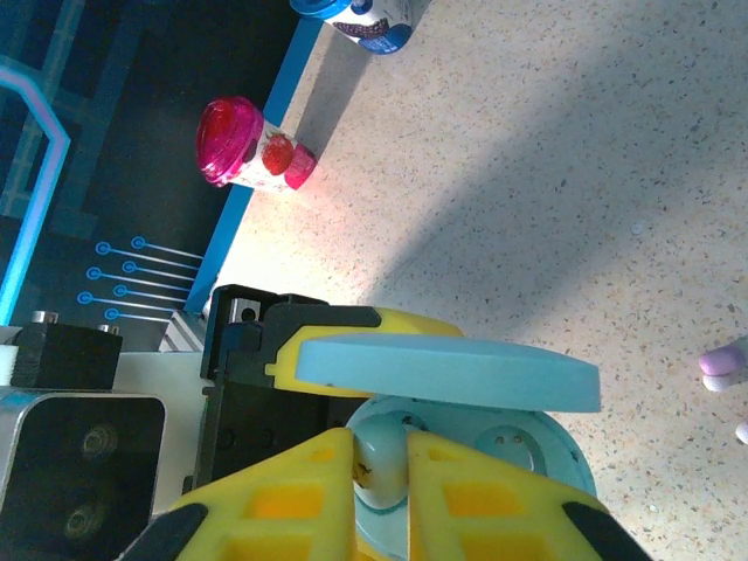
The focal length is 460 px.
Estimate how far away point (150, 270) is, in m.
0.644
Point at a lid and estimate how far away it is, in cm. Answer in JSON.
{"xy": [227, 127], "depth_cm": 46.0}
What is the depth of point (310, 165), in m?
0.532
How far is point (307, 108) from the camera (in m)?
0.570
